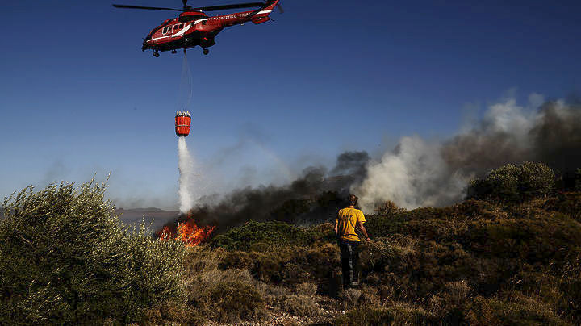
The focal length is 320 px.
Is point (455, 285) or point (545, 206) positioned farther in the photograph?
point (545, 206)

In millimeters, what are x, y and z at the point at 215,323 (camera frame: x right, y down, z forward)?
(-1821, 3865, 7609)

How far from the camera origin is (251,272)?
42.0 feet

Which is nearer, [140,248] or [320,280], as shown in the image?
[140,248]

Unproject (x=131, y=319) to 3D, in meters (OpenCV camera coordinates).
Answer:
(-3.58, 3.53, 7.08)

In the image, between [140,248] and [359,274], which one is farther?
[359,274]

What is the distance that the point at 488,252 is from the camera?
33.4ft

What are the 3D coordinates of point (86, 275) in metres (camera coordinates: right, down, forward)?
(-4.49, 2.48, 6.94)

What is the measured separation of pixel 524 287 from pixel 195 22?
81.8ft

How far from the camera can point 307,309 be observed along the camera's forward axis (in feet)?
26.9

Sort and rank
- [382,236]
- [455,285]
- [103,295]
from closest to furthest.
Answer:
[103,295]
[455,285]
[382,236]

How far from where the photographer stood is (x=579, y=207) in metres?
16.3

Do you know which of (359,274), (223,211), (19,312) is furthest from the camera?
(223,211)

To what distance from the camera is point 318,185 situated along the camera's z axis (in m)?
52.9

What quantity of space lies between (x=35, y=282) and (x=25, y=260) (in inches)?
19.7

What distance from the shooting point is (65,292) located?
6.48 m

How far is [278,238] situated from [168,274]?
41.2 ft

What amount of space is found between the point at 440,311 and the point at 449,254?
4.14 meters

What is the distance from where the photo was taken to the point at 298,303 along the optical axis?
860 centimetres

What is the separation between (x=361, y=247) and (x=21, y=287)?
1022 cm

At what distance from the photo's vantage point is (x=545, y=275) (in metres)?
8.09

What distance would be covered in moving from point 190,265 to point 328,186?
132 ft

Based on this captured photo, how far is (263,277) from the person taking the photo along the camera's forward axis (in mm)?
11883
